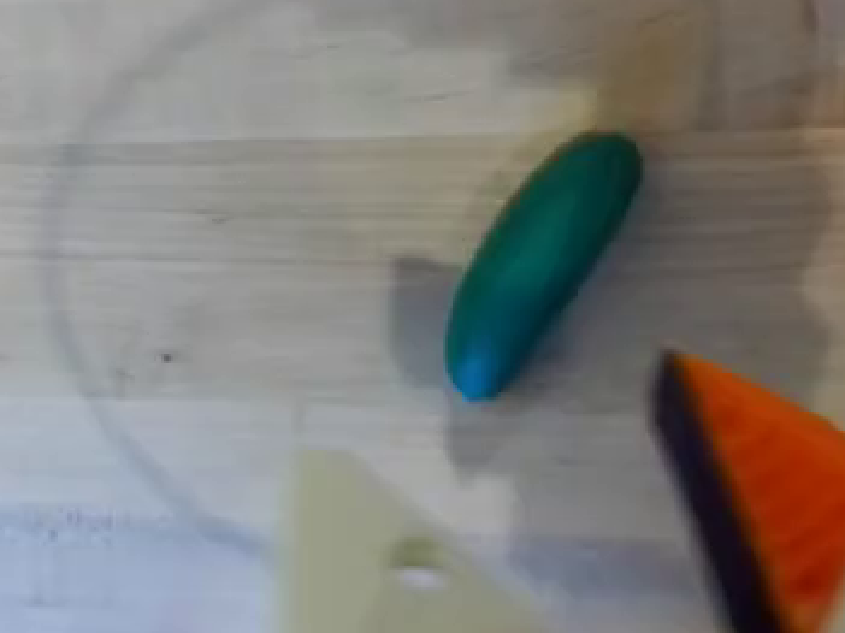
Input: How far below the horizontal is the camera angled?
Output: approximately 75 deg
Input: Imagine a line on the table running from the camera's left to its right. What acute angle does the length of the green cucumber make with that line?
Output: approximately 58 deg
